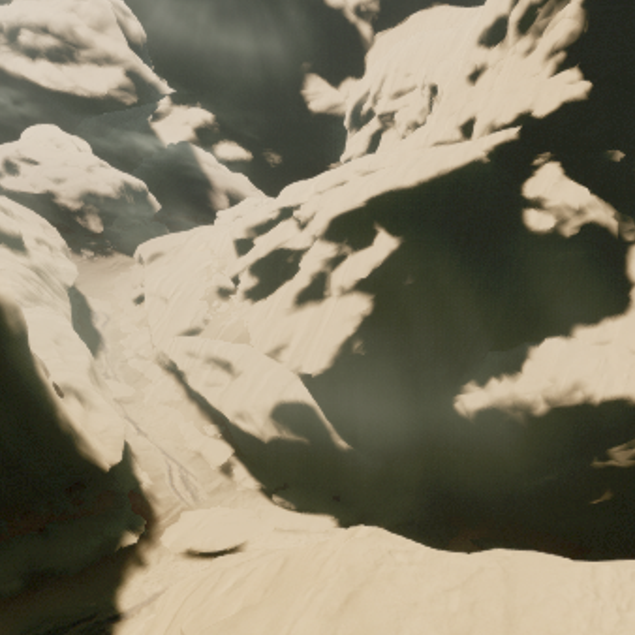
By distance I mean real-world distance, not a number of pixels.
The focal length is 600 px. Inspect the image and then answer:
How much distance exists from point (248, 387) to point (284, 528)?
8180 millimetres

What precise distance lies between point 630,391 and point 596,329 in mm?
4082

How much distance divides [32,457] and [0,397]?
8.20 feet

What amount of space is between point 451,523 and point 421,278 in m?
13.3

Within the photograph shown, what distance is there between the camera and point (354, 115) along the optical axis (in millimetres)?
64954

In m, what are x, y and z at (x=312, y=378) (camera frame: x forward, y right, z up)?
(33.59, -0.35, -3.55)

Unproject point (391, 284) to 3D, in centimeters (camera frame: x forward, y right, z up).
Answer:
(3211, 374, 154)

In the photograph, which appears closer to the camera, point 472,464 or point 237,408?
point 472,464

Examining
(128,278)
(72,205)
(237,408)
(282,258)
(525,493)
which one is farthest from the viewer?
(72,205)

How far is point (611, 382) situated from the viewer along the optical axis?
28.1m

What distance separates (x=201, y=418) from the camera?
34.7 m

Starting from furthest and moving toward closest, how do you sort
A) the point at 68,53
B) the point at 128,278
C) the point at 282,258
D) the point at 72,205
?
the point at 68,53
the point at 72,205
the point at 128,278
the point at 282,258

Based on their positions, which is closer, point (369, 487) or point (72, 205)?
point (369, 487)

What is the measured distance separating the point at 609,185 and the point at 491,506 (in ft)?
60.5

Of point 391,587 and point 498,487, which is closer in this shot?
point 391,587

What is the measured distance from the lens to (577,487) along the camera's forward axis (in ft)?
92.6

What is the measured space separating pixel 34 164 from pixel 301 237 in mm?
34117

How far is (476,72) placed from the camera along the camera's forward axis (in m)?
44.0

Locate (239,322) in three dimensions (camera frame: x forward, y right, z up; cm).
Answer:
(3872, -514, -45)

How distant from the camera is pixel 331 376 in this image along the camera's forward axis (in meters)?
33.1

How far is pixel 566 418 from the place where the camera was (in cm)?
2895

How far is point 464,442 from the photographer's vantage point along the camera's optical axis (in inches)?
1196

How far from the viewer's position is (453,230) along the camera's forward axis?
3400 centimetres
